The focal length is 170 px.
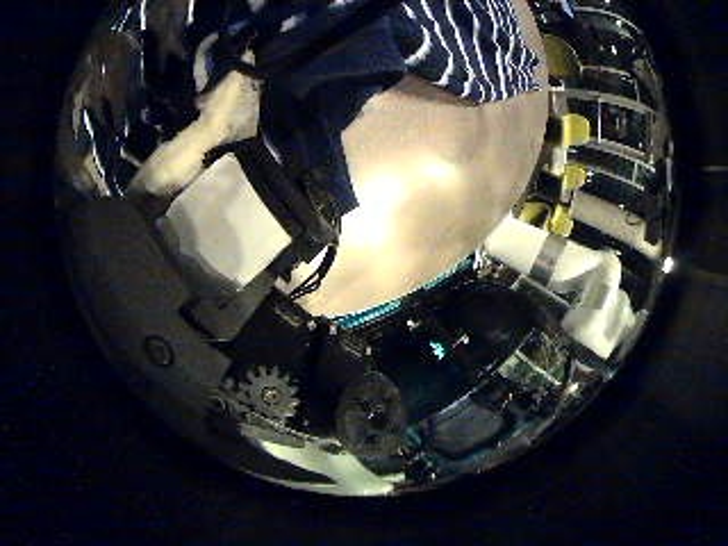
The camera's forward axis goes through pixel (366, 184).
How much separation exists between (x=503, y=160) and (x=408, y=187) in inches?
5.85

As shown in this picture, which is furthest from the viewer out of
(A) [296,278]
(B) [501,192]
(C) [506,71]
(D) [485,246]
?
(D) [485,246]

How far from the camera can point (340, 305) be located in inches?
5.29

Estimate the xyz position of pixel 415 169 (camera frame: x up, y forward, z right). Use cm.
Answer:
(1.1, 12.9, 3.7)

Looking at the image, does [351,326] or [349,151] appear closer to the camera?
[349,151]

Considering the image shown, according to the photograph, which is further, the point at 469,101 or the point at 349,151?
the point at 469,101

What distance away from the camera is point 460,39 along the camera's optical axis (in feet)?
0.371

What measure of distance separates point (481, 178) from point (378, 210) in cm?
12.3

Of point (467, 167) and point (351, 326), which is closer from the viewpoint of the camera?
point (467, 167)

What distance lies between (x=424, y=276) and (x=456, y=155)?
12.7 cm

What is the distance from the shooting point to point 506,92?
0.463 feet

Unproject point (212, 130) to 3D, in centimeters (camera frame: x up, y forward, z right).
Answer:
(2.8, 6.7, -8.0)

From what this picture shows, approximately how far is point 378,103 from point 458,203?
121 mm

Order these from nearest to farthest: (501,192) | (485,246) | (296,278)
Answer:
(296,278) → (501,192) → (485,246)

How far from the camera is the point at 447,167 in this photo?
14.1 cm

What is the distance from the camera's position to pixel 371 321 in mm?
245

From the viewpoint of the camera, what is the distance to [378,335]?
0.837ft

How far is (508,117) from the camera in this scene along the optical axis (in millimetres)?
165

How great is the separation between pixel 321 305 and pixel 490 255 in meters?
0.350

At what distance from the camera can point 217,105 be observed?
65 mm

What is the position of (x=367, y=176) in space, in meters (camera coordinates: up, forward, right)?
(0.005, 0.116, 0.001)

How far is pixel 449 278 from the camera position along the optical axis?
0.294 m

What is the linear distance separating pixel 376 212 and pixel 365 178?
0.028 meters
